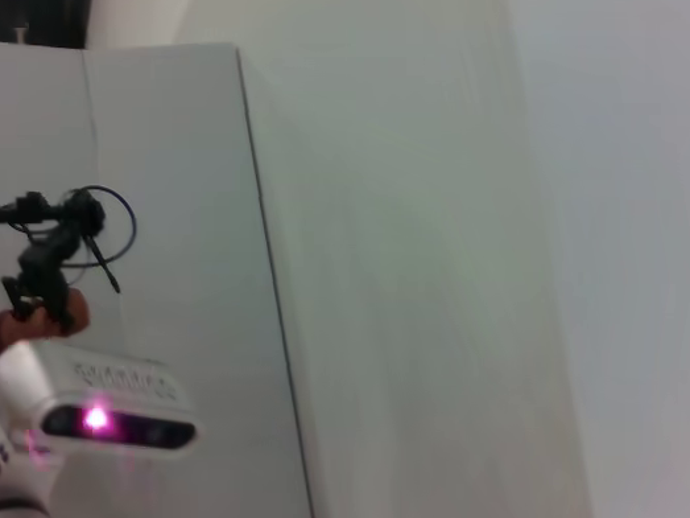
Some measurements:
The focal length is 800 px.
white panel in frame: True.
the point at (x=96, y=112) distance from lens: 1.8 m.
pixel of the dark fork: Can't see any dark fork.
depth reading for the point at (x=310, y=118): 1.6 m.
